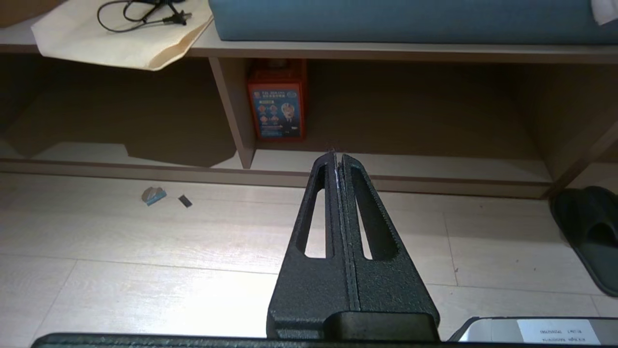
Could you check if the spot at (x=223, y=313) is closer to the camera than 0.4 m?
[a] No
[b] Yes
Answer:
[a] No
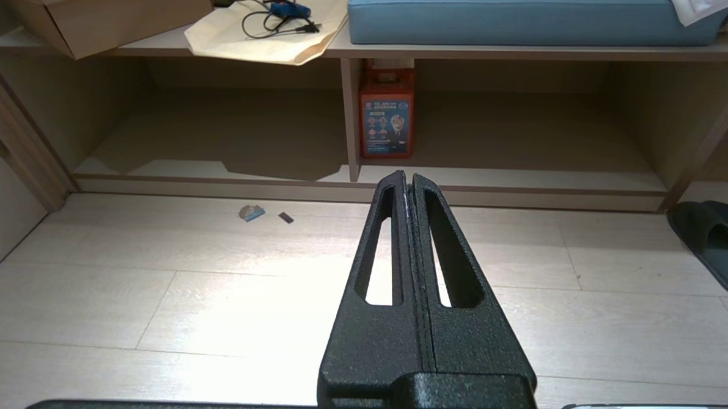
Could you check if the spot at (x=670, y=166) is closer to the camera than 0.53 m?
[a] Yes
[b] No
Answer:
[b] No
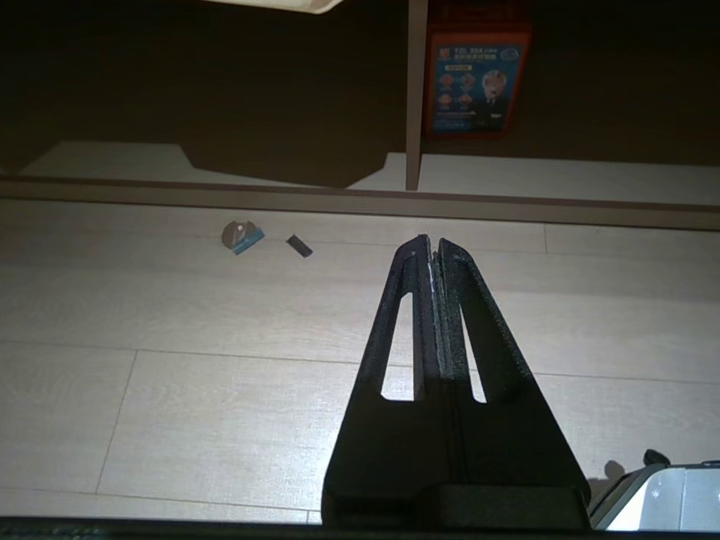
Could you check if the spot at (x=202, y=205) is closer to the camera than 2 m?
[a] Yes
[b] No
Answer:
[a] Yes
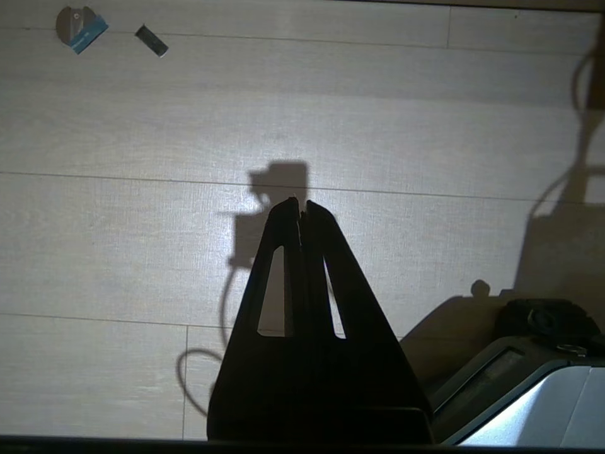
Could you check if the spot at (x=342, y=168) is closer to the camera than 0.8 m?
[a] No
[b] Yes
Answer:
[b] Yes
